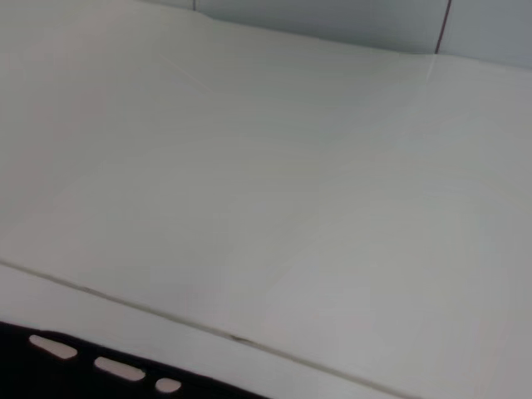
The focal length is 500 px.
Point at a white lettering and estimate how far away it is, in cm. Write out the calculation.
Pixel: (115, 368)
Edges: (95, 360), (143, 378)
Size in the image = sqrt((143 - 95)^2 + (378 - 360)^2) = 51 px
Actual size: about 3.2 cm
Distance = focal length * actual size / size in the image = 500 * 3.2 / 51 = 31.4 cm
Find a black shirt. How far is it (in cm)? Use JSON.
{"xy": [25, 379], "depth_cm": 29.2}
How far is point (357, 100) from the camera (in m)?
0.625
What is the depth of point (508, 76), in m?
0.721
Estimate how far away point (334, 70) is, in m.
0.697
